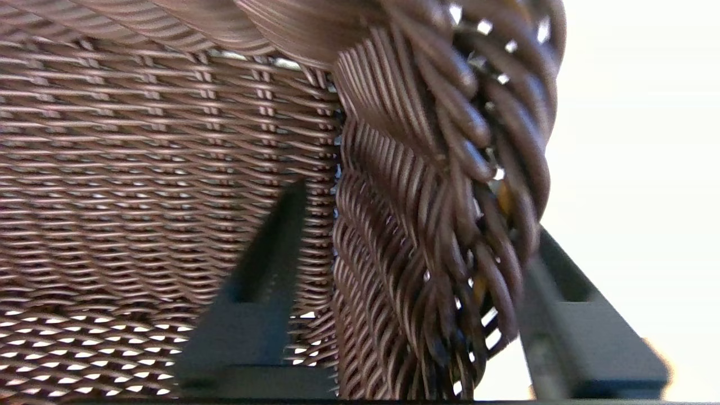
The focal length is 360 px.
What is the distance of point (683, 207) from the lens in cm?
19.0

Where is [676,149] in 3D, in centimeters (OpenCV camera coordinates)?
(15.4, -2.7, 17.6)

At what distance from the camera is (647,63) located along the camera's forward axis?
160mm

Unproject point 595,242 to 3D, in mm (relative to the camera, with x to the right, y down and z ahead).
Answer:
(131, 21, 201)

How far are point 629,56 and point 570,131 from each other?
38 millimetres

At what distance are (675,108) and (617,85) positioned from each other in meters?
0.031

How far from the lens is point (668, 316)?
8.72 inches

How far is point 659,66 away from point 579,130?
4.0 centimetres

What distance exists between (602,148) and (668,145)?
0.031m

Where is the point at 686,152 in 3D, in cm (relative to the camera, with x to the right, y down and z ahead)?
(16.0, -2.6, 17.7)

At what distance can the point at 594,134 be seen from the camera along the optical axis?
0.572 ft

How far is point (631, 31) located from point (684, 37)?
0.074 ft

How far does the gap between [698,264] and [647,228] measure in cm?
4.2

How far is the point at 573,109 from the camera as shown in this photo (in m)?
0.169

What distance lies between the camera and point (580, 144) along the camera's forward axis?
17.7cm

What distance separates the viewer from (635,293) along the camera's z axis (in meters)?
0.215

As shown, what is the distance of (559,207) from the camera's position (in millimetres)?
192

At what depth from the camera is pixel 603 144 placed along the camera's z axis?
0.578 feet
